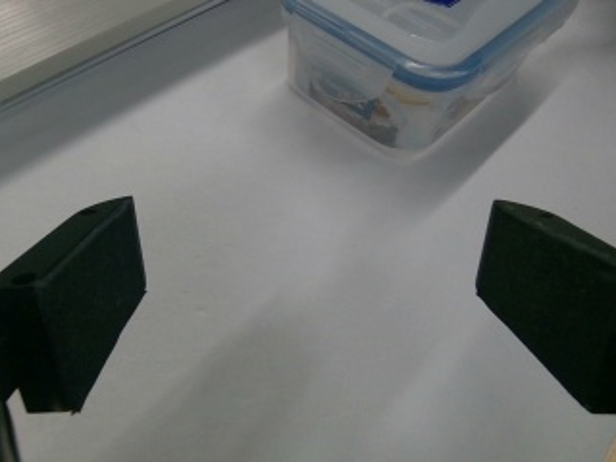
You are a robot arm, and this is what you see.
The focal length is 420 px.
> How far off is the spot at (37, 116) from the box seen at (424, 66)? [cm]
Estimated: 17.5 centimeters.
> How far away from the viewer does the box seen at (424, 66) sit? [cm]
Roughly 15.1 centimeters.
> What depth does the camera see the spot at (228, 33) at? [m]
Close to 0.238 meters.
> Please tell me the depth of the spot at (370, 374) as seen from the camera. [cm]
About 14.0 centimeters.
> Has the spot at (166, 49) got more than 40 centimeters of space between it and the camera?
no
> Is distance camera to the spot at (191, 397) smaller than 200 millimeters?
yes
